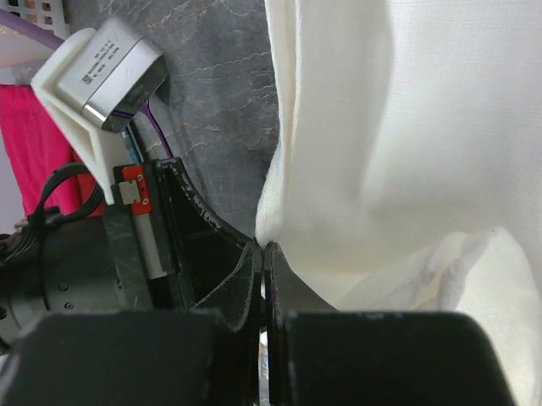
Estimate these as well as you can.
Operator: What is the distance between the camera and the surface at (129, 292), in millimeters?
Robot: 137 millimeters.
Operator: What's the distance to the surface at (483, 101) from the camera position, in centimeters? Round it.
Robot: 13 centimeters.
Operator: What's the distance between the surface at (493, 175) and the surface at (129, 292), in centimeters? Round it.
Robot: 16 centimeters.
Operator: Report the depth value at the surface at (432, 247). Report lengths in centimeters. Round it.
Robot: 16 centimeters.
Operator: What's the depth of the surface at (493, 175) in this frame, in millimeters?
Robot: 135 millimeters.
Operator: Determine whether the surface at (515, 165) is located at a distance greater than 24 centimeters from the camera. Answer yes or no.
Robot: No.
